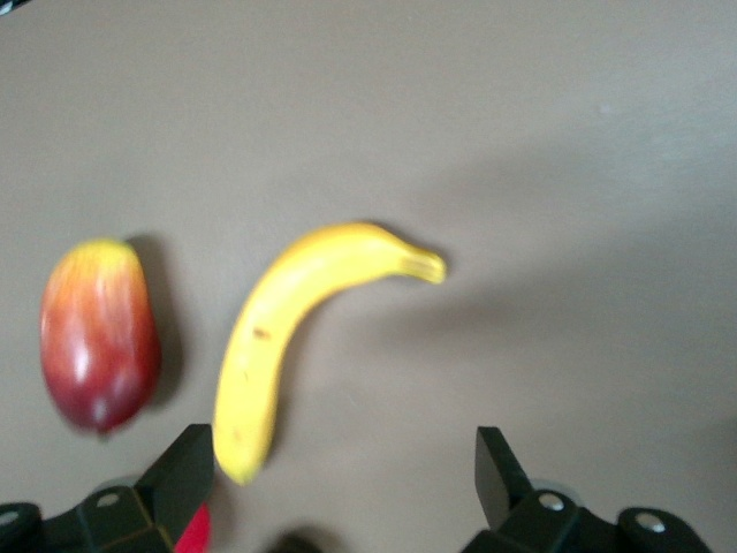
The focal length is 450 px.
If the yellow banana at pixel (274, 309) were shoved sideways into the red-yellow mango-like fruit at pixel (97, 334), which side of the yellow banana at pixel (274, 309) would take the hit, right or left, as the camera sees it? Left
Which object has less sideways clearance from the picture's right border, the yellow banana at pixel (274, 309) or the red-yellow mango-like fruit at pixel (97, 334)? The yellow banana
